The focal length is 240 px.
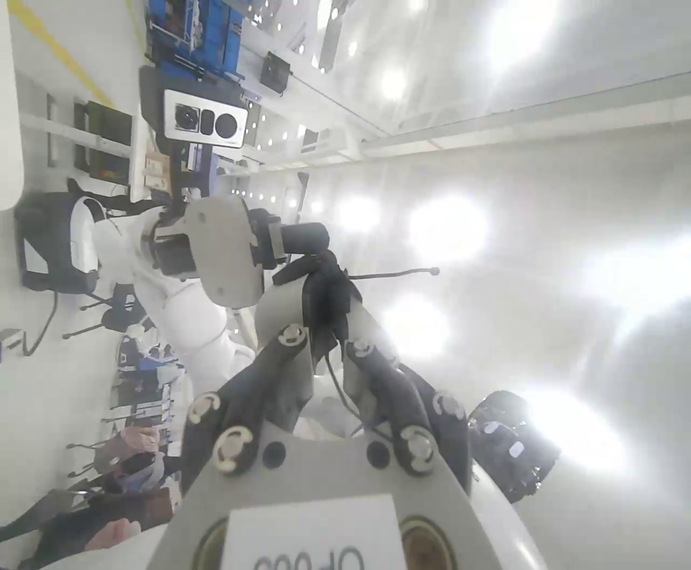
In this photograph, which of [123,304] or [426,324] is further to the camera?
[426,324]

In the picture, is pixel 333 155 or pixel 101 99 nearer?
pixel 101 99

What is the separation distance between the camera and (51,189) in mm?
1774

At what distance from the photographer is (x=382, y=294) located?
537.4 centimetres

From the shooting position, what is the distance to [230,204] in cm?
13.6

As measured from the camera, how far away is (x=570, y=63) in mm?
3261

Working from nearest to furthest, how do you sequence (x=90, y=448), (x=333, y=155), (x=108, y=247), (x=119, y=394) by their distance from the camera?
(x=108, y=247)
(x=90, y=448)
(x=119, y=394)
(x=333, y=155)

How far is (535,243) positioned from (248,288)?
4806 millimetres

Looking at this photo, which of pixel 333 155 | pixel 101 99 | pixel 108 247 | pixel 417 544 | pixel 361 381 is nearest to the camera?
pixel 417 544

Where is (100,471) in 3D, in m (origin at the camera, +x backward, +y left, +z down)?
(-2.723, 2.621, 2.131)

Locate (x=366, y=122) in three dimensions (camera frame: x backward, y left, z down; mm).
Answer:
(-5373, -771, -3591)

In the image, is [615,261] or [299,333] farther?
[615,261]

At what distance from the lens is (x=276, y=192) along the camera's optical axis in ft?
24.088

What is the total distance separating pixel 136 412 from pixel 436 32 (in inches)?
327.31

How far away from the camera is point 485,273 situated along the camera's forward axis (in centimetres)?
411.2

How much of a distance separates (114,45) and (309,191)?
4664 mm

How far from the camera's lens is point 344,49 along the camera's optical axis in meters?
5.140

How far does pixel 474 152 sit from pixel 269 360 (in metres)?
5.610

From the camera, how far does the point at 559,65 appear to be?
10.929 feet

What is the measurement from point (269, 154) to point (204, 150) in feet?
25.541

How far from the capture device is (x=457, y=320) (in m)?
4.340

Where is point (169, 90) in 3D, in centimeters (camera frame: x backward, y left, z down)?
(-15.1, 10.2, -12.1)

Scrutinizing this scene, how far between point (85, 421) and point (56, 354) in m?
1.382
